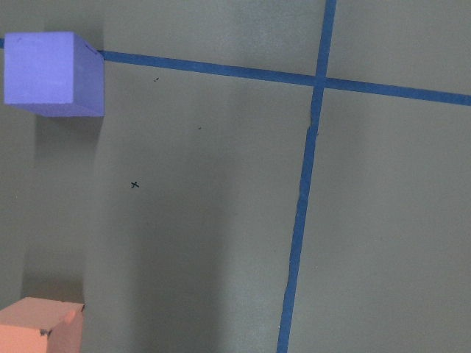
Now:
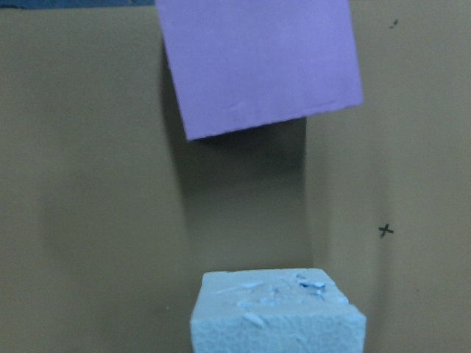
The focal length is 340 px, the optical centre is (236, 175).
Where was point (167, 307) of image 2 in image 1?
[16, 196]
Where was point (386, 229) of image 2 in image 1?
[135, 184]
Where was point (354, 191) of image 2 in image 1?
[121, 159]
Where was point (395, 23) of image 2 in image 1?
[157, 79]
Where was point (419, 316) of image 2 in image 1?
[146, 239]
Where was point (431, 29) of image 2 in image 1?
[176, 85]
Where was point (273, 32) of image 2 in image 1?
[43, 69]
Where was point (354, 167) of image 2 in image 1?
[123, 146]
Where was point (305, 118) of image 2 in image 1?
[102, 117]
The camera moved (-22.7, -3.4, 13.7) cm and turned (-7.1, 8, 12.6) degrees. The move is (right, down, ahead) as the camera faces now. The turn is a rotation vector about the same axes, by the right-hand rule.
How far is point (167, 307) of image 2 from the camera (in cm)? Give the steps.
Match in image 1: (16, 196)
Lens distortion: small
With the camera's turn undone = (16, 196) rotated by (7.1, -8, -12.6) degrees = (-49, 212)
Shift in x = -49 − 167 = -216 px
Pixels from centre = -49 − 236 = -285 px
Depth = (focal length × move right − pixels from centre × move ahead) / shift = (340 × (-22.7) − (-285) × 13.7) / (-216) = (-7718 − (-3904.5)) / (-216) = -3813.5 / (-216) = 17.7 cm
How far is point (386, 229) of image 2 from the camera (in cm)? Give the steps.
Match in image 1: (135, 184)
Lens distortion: small
With the camera's turn undone = (135, 184) rotated by (7.1, -8, -12.6) degrees = (81, 170)
Shift in x = 81 − 386 = -305 px
Pixels from centre = 81 − 236 = -155 px
Depth = (focal length × move right − pixels from centre × move ahead) / shift = (340 × (-22.7) − (-155) × 13.7) / (-305) = (-7718 − (-2123.5)) / (-305) = -5594.5 / (-305) = 18.3 cm
